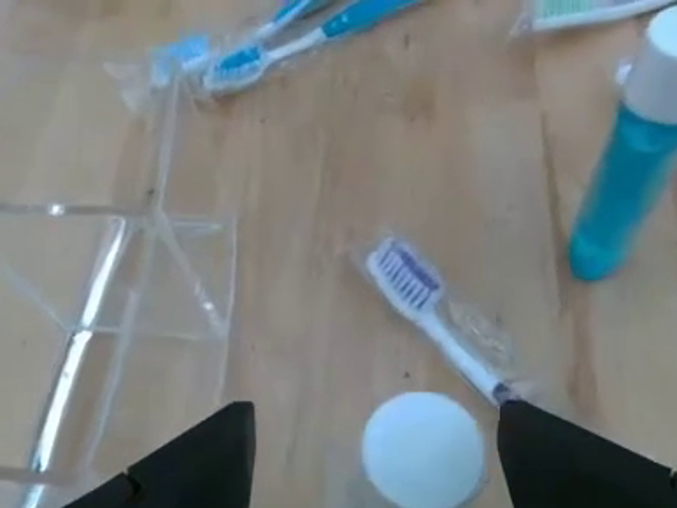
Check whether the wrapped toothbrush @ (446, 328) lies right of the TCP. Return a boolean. True
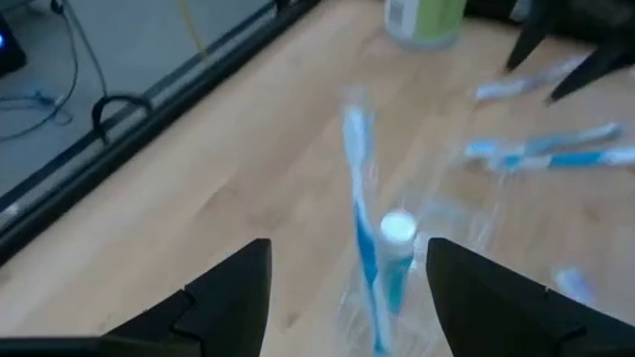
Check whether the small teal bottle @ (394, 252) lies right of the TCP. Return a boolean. True
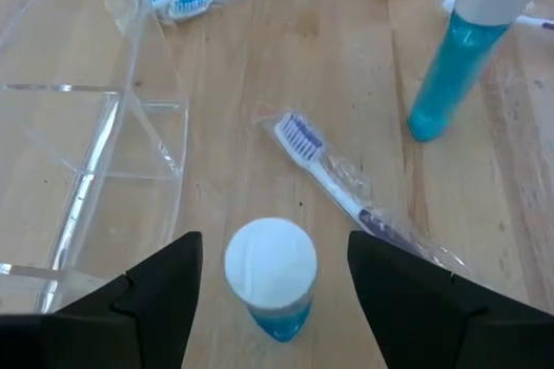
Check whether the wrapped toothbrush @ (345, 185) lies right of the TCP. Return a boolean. True
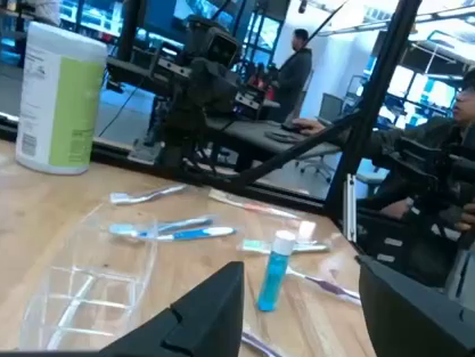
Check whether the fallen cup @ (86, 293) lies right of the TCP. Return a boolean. False
